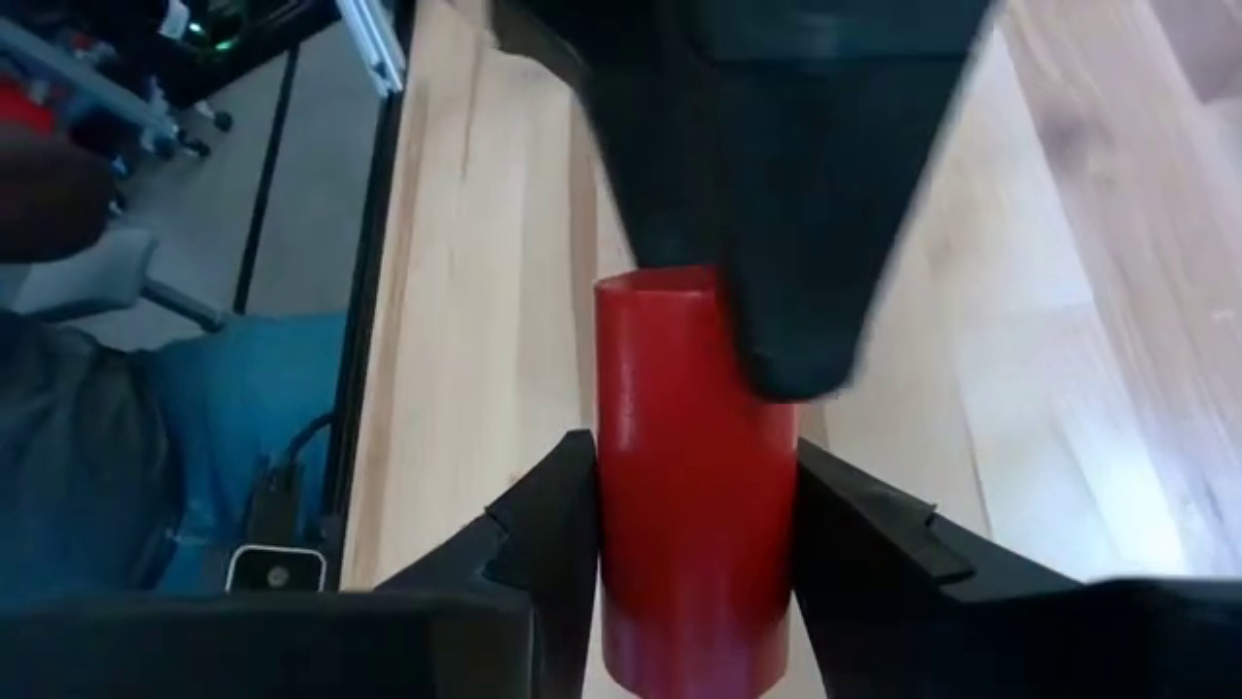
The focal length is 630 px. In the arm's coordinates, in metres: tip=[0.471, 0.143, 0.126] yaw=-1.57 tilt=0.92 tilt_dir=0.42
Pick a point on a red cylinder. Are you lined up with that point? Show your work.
Red cylinder: at (695, 443)
Where the gripper would land, going straight down: (692, 459)
Gap right in the picture ≈ 0.012 m
Gap up in the picture ≈ -0.006 m (measured parallel to the ground, though from here the point appears above the landing spot)
Picture right, in the arm's axes = (cos(yaw), sin(yaw)) = (cos(-1.57), sin(-1.57)) = (0.001, -1.000)
Picture up, in the arm's axes = (-sin(yaw), cos(yaw)) = (1.000, 0.001)
Move = gap right * picture right + gap up * picture up = 0.012 * (0.001, -1.000) + (-0.006) * (1.000, 0.001) = (-0.006, -0.012) m
New position = tip + move = (0.471, 0.143) + (-0.006, -0.012) = (0.465, 0.131) m
Distance to move = sqrt((-0.006)^2 + (-0.012)^2) = 0.013 m
Lined up (within 0.02 m)? 0.013 < 0.02, so yes
